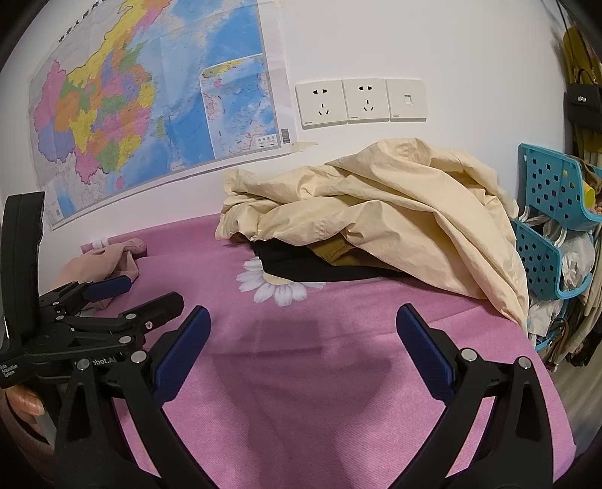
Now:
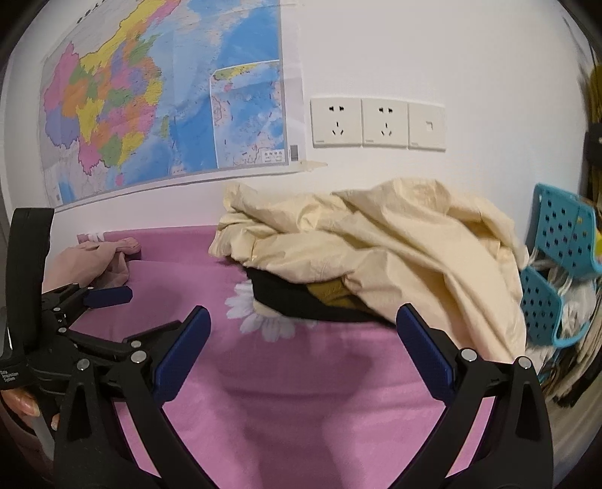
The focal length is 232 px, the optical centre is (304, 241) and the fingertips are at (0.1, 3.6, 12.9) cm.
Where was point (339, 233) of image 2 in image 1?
[336, 195]
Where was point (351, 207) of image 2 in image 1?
[344, 172]
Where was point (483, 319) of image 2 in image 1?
[478, 252]
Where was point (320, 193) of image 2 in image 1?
[314, 165]
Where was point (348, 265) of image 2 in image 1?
[348, 219]
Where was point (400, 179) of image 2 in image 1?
[384, 140]
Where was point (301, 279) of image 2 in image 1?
[307, 240]
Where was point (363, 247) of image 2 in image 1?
[359, 202]
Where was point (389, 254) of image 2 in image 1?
[383, 203]
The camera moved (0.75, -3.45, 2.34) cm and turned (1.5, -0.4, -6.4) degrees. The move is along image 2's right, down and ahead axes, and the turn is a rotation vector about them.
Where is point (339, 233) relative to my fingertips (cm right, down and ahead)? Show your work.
Match in image 1: (336, 195)
Lens distortion: small
Corrected for the turn = (336, 195) rotated by (-1.5, 0.4, 6.4) degrees = (342, 205)
Shift in y = 205 - 233 = -28 px
Pixels from centre = 205 - 241 = -36 px
Depth = (focal length × move down - pixels from centre × move ahead) / shift = (232 × (-3.45) - (-36) × 2.34) / (-28) = (-800.4 - (-84.24)) / (-28) = -716.16 / (-28) = 25.6 cm
Right of the camera = (x - centre x) × depth / focal length = (339 - 304) × 25.6 / 232 = 3.9 cm
Down from the camera = (y - centre y) × depth / focal length = (233 - 241) × 25.6 / 232 = -0.9 cm
From the fingertips = (right, down, depth) - fingertips = (3.9, -0.9, 25.6) - (0.1, 3.6, 12.9) = (3.8, -4.5, 12.7) cm
Between the fingers? no
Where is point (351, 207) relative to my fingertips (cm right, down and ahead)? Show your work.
Match in image 1: (344, 172)
Lens distortion: small
Corrected for the turn = (344, 172) rotated by (-1.5, 0.4, 6.4) degrees = (352, 183)
Shift in y = 183 - 207 = -24 px
Pixels from centre = 183 - 241 = -58 px
Depth = (focal length × move down - pixels from centre × move ahead) / shift = (232 × (-3.45) - (-58) × 2.34) / (-24) = (-800.4 - (-135.72)) / (-24) = -664.68 / (-24) = 27.7 cm
Right of the camera ≈ 5.8 cm
Down from the camera ≈ -4.2 cm
From the fingertips = (right, down, depth) - fingertips = (5.8, -4.2, 27.7) - (0.1, 3.6, 12.9) = (5.7, -7.8, 14.8) cm
Between the fingers? no
